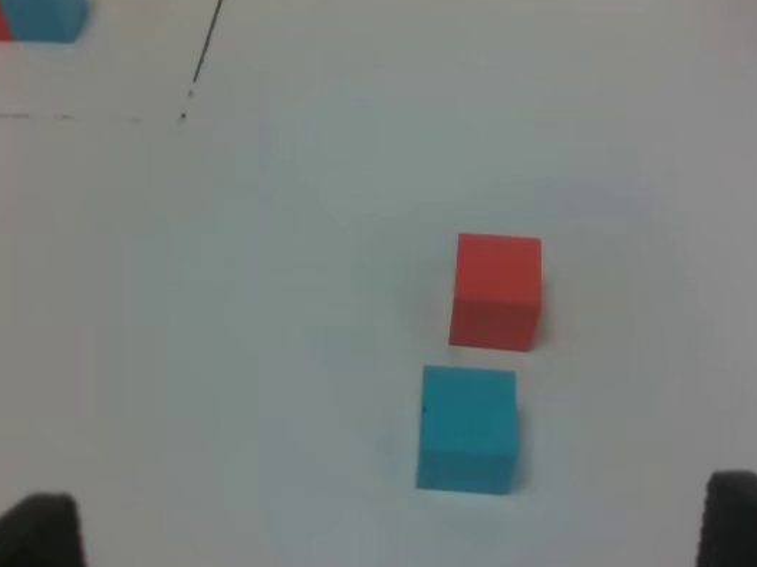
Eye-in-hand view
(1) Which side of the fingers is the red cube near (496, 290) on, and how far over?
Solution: Close to 6.3 centimetres right.
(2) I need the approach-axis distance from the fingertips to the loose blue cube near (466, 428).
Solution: The loose blue cube near (466, 428): 20.5 centimetres.
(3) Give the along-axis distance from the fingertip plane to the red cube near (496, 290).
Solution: 26.0 centimetres along the approach axis.
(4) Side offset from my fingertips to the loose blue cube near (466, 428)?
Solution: It's 4.4 centimetres right.
